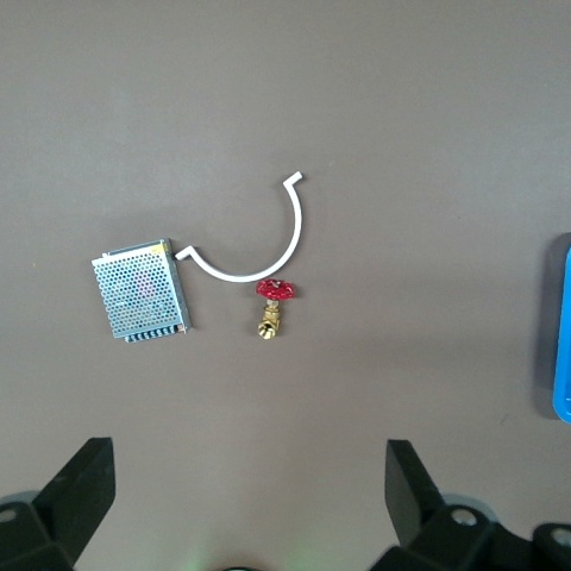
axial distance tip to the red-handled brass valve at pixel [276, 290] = 44.2 cm
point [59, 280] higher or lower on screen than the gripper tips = higher
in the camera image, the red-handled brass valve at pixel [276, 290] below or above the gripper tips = above
